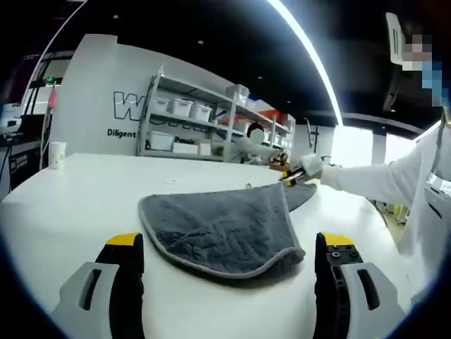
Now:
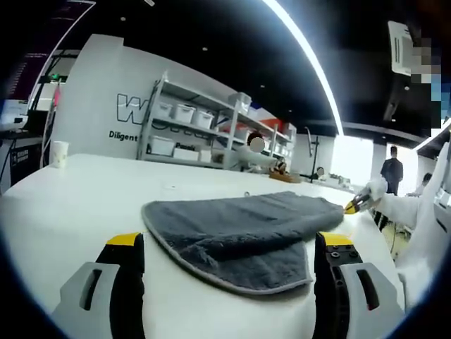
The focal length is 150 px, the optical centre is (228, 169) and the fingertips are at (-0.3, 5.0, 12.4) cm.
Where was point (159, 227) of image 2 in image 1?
[155, 220]
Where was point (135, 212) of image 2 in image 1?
[132, 208]
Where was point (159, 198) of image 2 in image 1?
[157, 191]
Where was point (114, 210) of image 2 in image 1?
[111, 206]
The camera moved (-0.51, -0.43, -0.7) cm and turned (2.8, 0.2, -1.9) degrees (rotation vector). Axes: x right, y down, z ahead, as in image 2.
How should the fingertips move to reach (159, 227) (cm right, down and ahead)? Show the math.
Same point in image 1: (155, 220)
Lens distortion: too large to triangulate
Depth ≈ 18.4 cm
Right of the camera ≈ -9.7 cm
Down from the camera ≈ 8.1 cm
Offset = (right, down, depth) - fingertips = (-9.7, 8.1, 18.4) - (-0.3, 5.0, 12.4) = (-9.4, 3.1, 6.0) cm
Would the fingertips close on that exact spot? no
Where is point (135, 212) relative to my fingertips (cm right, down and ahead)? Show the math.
Same point in image 1: (132, 208)
Lens distortion: too large to triangulate
Depth ≈ 21.1 cm
Right of the camera ≈ -15.7 cm
Down from the camera ≈ 7.3 cm
Offset = (right, down, depth) - fingertips = (-15.7, 7.3, 21.1) - (-0.3, 5.0, 12.4) = (-15.4, 2.3, 8.7) cm
Would the fingertips close on that exact spot? no
